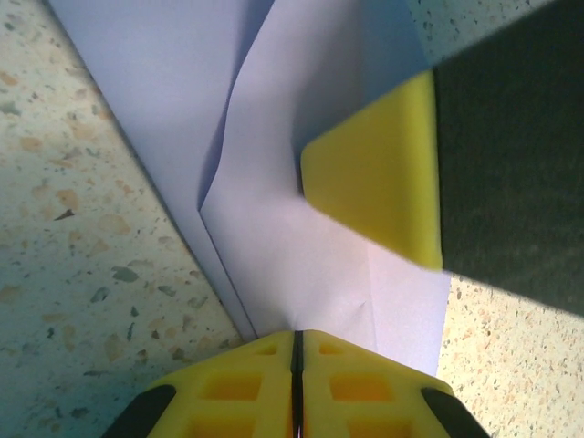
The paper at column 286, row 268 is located 21 mm from the end effector's fingertips.
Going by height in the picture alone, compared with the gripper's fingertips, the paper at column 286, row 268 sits higher.
